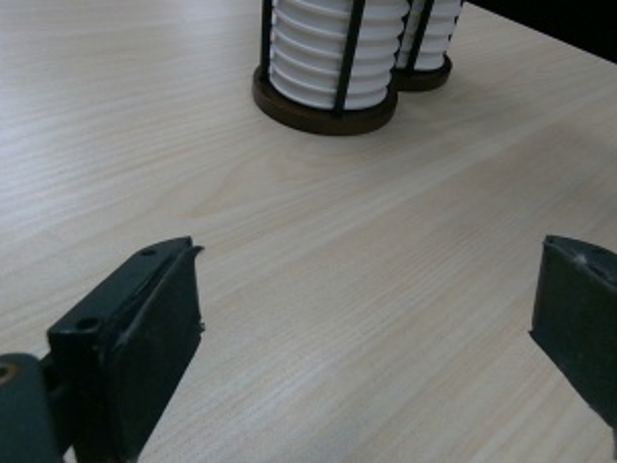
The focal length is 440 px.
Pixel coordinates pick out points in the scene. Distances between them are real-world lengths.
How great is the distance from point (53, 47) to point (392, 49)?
0.25 metres

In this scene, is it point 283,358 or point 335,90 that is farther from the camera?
point 335,90

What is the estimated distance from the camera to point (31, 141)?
251 millimetres

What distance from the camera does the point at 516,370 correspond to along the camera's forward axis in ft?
0.59

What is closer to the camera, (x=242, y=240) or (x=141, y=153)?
(x=242, y=240)

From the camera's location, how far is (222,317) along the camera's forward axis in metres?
0.18

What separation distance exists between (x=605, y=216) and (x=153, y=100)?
0.985ft

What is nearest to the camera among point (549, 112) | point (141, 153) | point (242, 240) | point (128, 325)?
point (128, 325)

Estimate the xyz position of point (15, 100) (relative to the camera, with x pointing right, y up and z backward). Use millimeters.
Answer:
(-179, 80, -278)

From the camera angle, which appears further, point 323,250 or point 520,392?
point 323,250

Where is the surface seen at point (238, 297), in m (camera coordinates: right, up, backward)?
(-0.030, -0.028, -0.192)

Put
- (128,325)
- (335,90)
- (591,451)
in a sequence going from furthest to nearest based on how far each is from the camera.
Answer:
(335,90) → (591,451) → (128,325)

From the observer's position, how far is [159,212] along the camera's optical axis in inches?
8.78

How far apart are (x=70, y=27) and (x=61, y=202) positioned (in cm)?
21.8

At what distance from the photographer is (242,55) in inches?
14.29

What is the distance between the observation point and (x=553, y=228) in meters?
0.25

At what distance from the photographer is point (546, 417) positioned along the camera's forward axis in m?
0.17

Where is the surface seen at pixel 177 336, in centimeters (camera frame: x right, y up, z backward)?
(-2.5, -2.0, -8.6)

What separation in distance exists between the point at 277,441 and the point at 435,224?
142 mm

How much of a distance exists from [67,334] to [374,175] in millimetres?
221

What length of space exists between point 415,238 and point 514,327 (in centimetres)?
6.5

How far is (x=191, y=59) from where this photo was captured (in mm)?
348

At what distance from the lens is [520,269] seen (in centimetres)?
22.3
